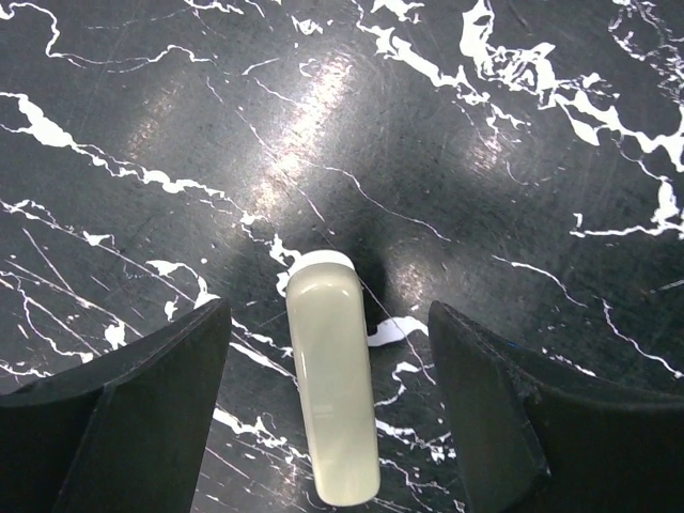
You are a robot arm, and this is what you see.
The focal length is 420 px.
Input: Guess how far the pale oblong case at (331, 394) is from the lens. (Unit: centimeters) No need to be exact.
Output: 16 centimetres
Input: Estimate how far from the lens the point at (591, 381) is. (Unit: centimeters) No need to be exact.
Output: 8 centimetres
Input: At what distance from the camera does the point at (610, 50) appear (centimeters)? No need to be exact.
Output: 19 centimetres
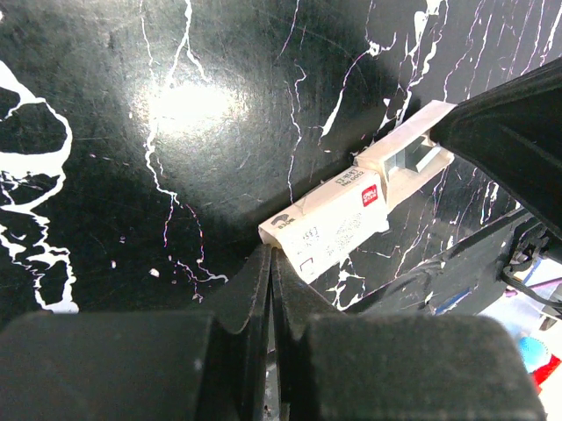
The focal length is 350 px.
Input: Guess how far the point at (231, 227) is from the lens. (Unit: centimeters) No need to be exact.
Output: 14 centimetres
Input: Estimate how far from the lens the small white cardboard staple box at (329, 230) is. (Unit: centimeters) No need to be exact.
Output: 14 centimetres
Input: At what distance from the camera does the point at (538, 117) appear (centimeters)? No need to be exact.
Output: 12 centimetres
